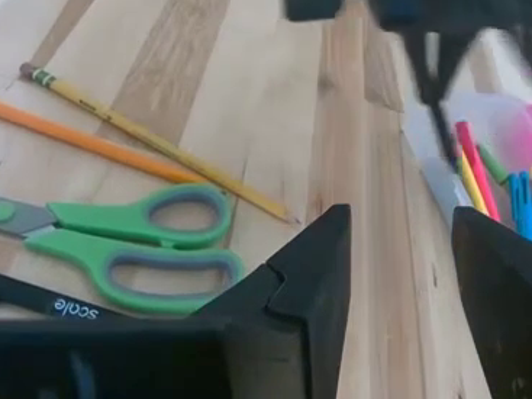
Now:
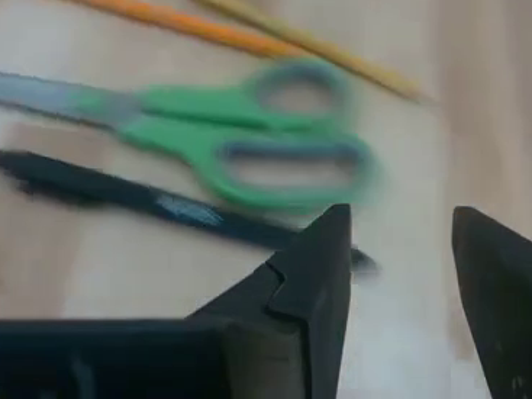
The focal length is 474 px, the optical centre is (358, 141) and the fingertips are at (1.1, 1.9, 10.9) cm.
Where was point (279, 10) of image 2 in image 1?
[181, 140]
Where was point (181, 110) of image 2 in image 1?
[84, 224]
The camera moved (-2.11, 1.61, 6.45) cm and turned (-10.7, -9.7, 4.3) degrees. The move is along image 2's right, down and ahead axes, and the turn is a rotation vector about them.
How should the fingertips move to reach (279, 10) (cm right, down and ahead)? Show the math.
Same point in image 1: (181, 140)
Lens distortion: small
Without the rotation = (181, 140) rotated by (10.7, 9.7, -4.3) degrees = (263, 62)
Parallax in y = 62 − 10 = 52 px
Pixels from centre = 62 − 141 = -79 px
Depth = (focal length × move down − pixels from centre × move ahead) / parallax = (474 × 1.61 − (-79) × 6.45) / 52 = (763.14 − (-509.55)) / 52 = 1272.69 / 52 = 24.5 cm
Right of the camera = (x − centre x) × depth / focal length = (279 − 358) × 24.5 / 474 = -4.1 cm
Down from the camera = (y − centre y) × depth / focal length = (10 − 141) × 24.5 / 474 = -6.8 cm
From the fingertips = (right, down, depth) − fingertips = (-4.1, -6.8, 24.5) − (1.1, 1.9, 10.9) = (-5.2, -8.7, 13.6) cm
Between the fingers? no
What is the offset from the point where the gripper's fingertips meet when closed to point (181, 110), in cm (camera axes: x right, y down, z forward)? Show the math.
Same point in image 1: (84, 224)
Lens distortion: small
Without the rotation = (84, 224) rotated by (10.7, 9.7, -4.3) degrees = (189, 147)
Parallax in y = 147 − 110 = 37 px
Pixels from centre = 147 − 141 = 6 px
Depth = (focal length × move down − pixels from centre × move ahead) / parallax = (474 × 1.61 − 6 × 6.45) / 37 = (763.14 − 38.7) / 37 = 724.44 / 37 = 19.6 cm
Right of the camera = (x − centre x) × depth / focal length = (181 − 358) × 19.6 / 474 = -7.3 cm
Down from the camera = (y − centre y) × depth / focal length = (110 − 141) × 19.6 / 474 = -1.3 cm
From the fingertips = (right, down, depth) − fingertips = (-7.3, -1.3, 19.6) − (1.1, 1.9, 10.9) = (-8.4, -3.2, 8.7) cm
Between the fingers? no
